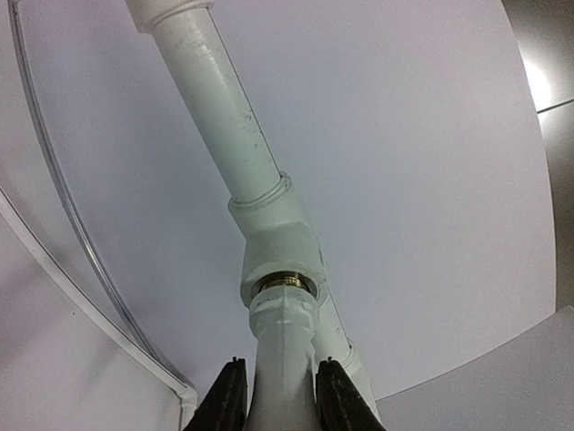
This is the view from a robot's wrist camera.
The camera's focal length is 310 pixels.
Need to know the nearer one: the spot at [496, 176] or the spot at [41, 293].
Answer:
spot at [41, 293]
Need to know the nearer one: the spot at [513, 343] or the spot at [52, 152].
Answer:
spot at [52, 152]
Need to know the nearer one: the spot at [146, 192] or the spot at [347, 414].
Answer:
spot at [347, 414]
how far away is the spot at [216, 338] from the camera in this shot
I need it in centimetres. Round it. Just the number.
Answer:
58
